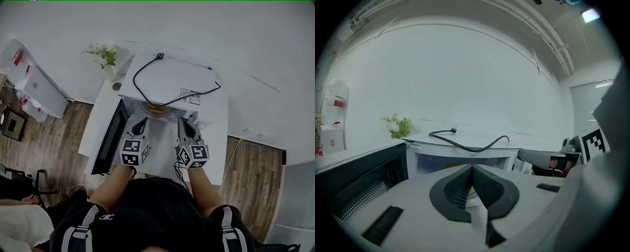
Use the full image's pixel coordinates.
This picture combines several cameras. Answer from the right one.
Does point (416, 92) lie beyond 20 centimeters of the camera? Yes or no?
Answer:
Yes.
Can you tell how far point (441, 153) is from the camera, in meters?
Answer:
0.169 meters.
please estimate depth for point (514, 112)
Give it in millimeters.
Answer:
613 millimeters.
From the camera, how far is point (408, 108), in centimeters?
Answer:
39.8 centimeters.
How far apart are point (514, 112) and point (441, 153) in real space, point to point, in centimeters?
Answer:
66.0 centimeters.
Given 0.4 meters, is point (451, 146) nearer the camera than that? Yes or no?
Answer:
Yes.
